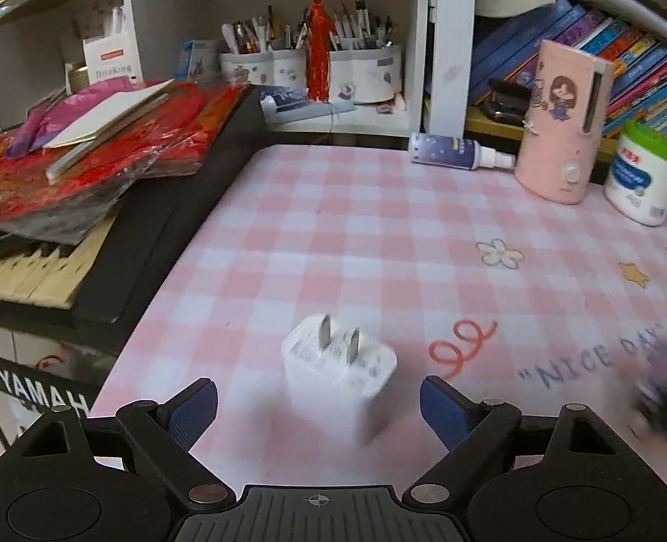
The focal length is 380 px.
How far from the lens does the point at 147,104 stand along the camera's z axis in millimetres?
358

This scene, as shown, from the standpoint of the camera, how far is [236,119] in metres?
0.376

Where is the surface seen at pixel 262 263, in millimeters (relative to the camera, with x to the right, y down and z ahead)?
(-51, -5, 271)

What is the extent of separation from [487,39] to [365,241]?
1.127 ft

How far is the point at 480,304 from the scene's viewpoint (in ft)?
0.784

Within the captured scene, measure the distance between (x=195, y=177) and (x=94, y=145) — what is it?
124 millimetres

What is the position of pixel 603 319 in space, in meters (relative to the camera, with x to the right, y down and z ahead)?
(0.199, 0.032, 0.226)

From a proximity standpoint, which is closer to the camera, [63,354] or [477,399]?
[477,399]

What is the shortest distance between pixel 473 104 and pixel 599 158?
18.4 cm

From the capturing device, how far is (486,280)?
257 millimetres

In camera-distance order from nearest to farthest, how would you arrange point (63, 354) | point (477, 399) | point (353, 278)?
point (477, 399)
point (353, 278)
point (63, 354)

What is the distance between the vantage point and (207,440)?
16.7cm

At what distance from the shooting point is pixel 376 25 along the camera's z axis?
526mm

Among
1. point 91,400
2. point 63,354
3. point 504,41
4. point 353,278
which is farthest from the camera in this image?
point 63,354

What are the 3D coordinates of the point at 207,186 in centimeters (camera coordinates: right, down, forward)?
(-11.2, -7.7, 32.1)

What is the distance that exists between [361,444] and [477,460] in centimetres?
10.9

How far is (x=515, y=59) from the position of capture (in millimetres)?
401

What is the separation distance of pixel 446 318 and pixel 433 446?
8.7 cm

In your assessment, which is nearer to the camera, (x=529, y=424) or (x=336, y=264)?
(x=529, y=424)

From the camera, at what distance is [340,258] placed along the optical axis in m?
0.275

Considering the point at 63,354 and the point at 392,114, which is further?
the point at 63,354

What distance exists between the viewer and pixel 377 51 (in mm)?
504

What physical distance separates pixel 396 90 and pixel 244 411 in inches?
21.18
